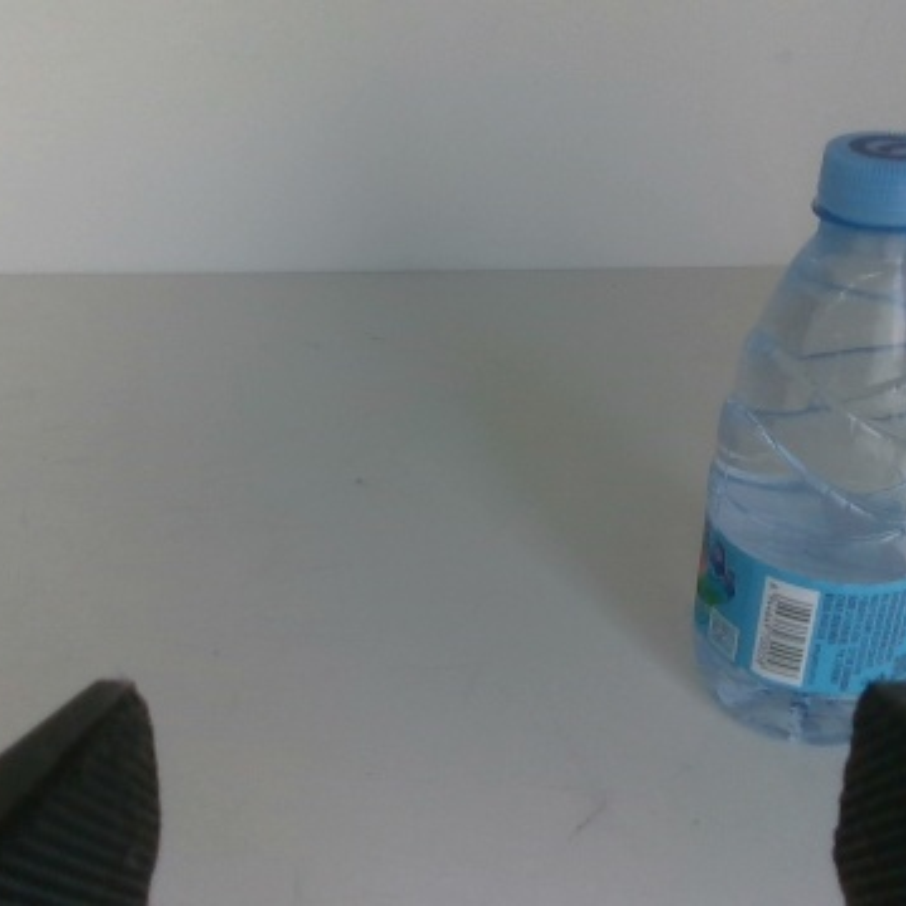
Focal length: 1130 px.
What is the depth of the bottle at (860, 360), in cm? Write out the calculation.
Actual size: about 16.3 cm
Edge pixels: (789, 738), (904, 135)
Apparent size = sqrt((904 - 789)^2 + (738 - 135)^2) = 614 px
Depth = focal length * actual size / apparent size = 1130 * 16.3 / 614 = 30.0 cm
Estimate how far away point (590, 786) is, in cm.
31.3
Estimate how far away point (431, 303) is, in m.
0.610
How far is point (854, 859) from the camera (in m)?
0.115
